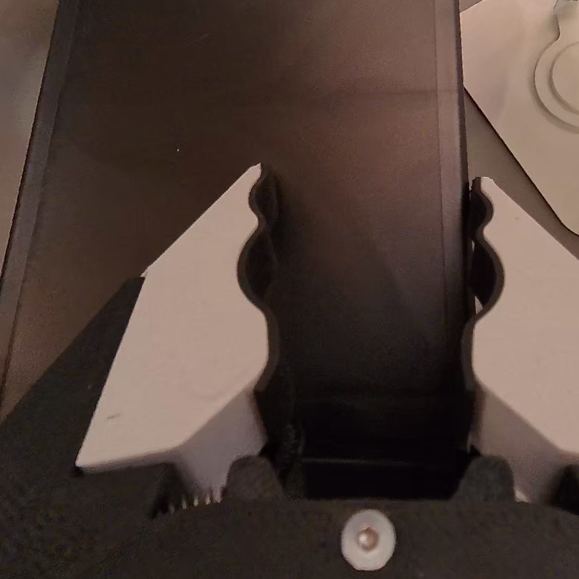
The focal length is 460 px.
From the camera, how far is the surface at (49, 296)?
The depth is 17.1 cm.
Which has more distance from the camera: the surface at (137, 41) or the surface at (97, 318)?
The surface at (137, 41) is deeper.
Please tell me the depth of the surface at (430, 309) as seen from the camera.
The surface at (430, 309) sits about 12.8 cm away.
